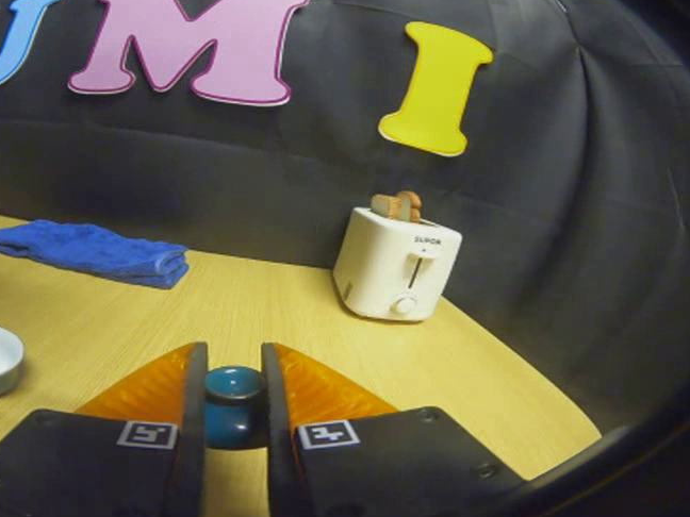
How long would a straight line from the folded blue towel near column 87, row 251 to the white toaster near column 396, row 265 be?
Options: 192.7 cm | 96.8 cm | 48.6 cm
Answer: 48.6 cm
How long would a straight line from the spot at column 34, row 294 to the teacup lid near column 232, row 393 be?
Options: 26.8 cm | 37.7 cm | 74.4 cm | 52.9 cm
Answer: 37.7 cm
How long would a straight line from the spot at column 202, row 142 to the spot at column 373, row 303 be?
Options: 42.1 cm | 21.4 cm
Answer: 42.1 cm
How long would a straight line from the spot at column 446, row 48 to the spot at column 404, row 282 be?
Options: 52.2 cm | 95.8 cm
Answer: 52.2 cm
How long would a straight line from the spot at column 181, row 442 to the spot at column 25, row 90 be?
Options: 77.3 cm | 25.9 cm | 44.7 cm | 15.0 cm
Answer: 77.3 cm
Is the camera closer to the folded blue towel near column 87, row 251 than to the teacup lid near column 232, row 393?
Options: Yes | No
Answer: No
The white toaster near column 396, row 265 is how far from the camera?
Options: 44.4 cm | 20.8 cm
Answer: 44.4 cm
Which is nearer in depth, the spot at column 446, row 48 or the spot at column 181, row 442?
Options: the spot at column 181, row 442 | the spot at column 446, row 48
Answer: the spot at column 181, row 442
